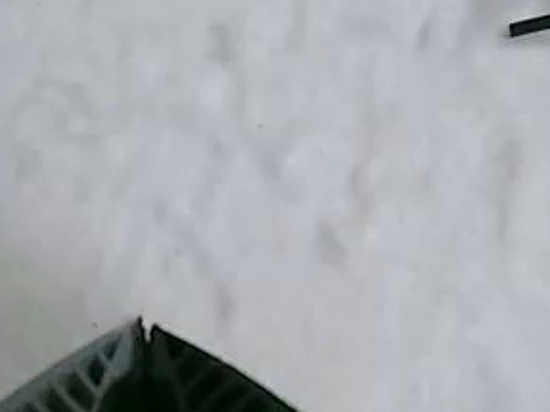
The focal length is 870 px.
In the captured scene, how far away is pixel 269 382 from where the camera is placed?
0.17 m

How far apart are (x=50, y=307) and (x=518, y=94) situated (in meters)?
0.11

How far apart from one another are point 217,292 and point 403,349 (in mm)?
38

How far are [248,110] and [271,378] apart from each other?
0.06m

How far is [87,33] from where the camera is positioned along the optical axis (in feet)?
0.66

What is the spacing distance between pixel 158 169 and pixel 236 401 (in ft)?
0.28

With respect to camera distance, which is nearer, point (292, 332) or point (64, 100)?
point (292, 332)

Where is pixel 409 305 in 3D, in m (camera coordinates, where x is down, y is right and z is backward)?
(0.019, 0.026, -0.175)

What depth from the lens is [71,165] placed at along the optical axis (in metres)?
0.19

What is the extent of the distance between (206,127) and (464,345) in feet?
0.23

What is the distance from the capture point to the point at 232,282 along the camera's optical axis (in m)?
0.18

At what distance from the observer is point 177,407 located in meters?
0.11

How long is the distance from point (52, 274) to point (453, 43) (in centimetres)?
9.9

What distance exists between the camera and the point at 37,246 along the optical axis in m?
0.18

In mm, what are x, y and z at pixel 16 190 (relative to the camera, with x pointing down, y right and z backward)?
(-3, -57, -189)

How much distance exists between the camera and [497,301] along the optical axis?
17.5cm

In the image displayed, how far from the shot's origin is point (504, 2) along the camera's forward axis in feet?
0.64

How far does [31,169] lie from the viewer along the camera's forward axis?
0.625 feet

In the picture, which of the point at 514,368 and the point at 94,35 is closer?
the point at 514,368

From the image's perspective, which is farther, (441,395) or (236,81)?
(236,81)

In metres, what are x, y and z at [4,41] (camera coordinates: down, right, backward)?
(-0.039, -0.064, -0.202)
